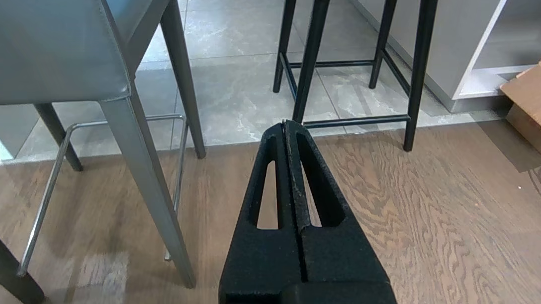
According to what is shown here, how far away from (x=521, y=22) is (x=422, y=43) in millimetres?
834

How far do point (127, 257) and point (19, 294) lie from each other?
22.4 cm

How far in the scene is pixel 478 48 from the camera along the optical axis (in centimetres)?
99.6

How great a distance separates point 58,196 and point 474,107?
1471mm

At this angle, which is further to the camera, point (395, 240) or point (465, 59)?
point (465, 59)

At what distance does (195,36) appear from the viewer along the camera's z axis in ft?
5.525

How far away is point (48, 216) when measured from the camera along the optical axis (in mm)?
893

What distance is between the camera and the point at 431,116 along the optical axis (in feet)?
4.011

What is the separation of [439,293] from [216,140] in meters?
0.776

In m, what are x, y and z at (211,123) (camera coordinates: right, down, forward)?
(-0.221, -0.106, 1.186)

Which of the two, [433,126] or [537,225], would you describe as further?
[433,126]

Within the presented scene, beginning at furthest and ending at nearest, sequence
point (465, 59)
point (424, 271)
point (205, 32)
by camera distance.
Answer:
point (205, 32) > point (465, 59) > point (424, 271)

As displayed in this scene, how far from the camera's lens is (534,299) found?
77.1 cm

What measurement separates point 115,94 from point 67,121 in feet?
3.206

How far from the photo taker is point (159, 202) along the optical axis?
1.750 feet

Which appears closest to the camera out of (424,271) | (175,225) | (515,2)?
(175,225)

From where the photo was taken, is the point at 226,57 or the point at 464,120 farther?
the point at 226,57

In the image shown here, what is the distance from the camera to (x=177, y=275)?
0.786 meters

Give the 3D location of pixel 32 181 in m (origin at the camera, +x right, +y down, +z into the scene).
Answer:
(-0.744, 0.091, 0.976)

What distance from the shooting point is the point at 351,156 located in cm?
107.8

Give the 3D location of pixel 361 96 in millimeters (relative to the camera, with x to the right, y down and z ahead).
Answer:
(366, -225, 1313)

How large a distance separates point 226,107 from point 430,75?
2.596 ft

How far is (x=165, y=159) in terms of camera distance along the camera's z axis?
41.66 inches
